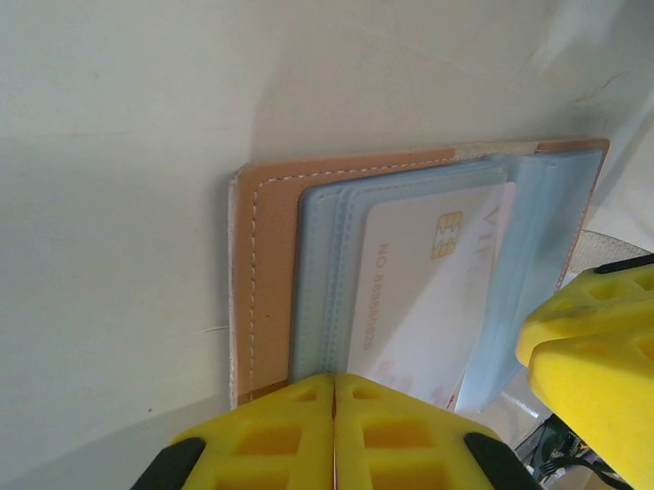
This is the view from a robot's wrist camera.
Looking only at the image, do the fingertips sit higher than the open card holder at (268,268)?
no
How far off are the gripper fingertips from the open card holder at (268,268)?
3.9 cm
